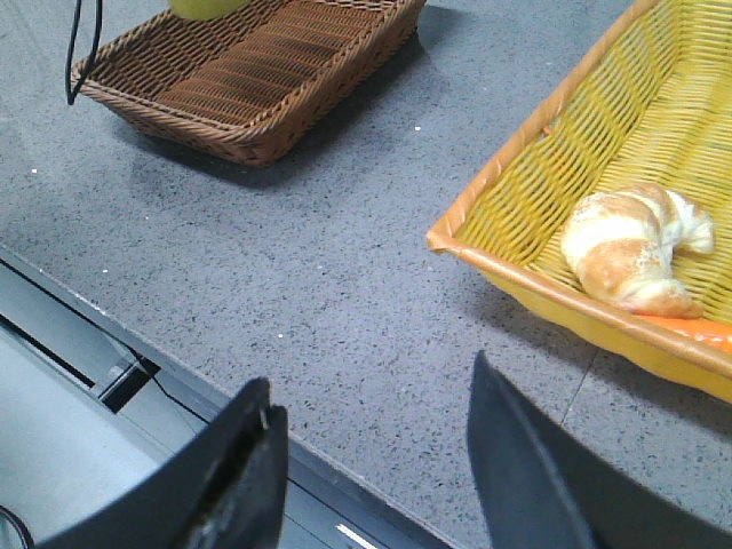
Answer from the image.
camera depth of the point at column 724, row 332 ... 29 cm.
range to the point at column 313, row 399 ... 34 cm.
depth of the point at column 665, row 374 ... 29 cm.
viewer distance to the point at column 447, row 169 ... 47 cm.
